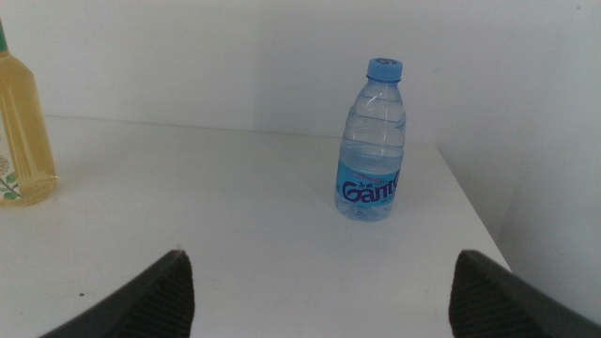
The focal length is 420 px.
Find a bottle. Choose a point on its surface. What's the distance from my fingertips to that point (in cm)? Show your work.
Where the fingertips would meet: pixel (320, 285), depth: about 11.9 cm
Bottle: pixel (372, 144), depth: about 40.7 cm
Ahead = object depth - fingertip depth = 40.7 - 11.9 = 28.8 cm
Right of the fingertips: about 6.7 cm
Down from the fingertips: about -5.8 cm
Total distance = sqrt(ahead^2 + right^2 + down^2) = sqrt(28.8^2 + 6.7^2 + (-5.8)^2) = 30.1 cm
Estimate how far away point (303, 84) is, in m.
0.595
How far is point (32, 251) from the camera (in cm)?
36.6
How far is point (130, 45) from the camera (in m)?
0.575
